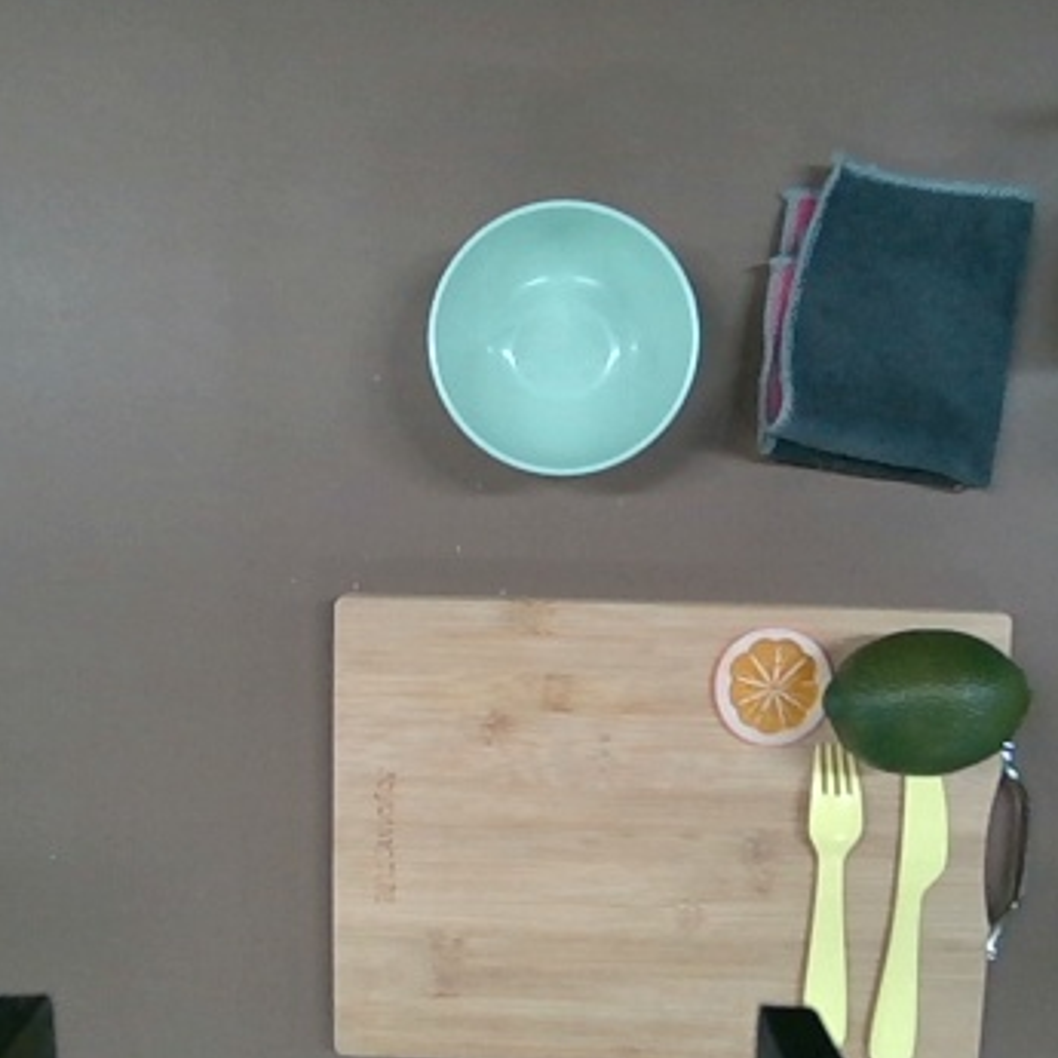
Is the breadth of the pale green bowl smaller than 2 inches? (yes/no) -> No
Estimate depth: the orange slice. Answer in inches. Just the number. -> 22.6
